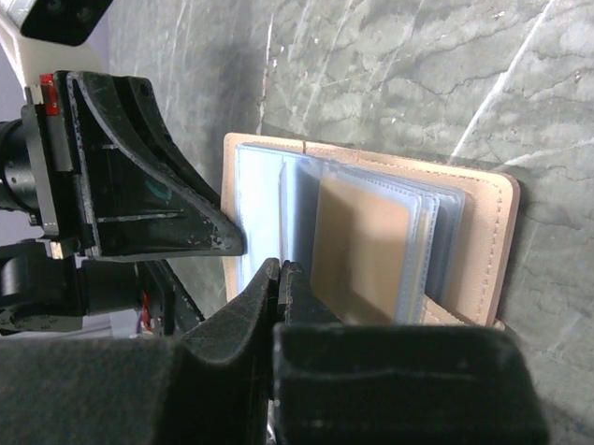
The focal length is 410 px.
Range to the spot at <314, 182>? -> 17.4 cm
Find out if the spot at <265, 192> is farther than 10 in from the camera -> no
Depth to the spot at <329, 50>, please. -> 17.0 cm
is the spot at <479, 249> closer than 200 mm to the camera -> yes
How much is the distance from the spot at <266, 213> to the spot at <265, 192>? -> 1.1 cm
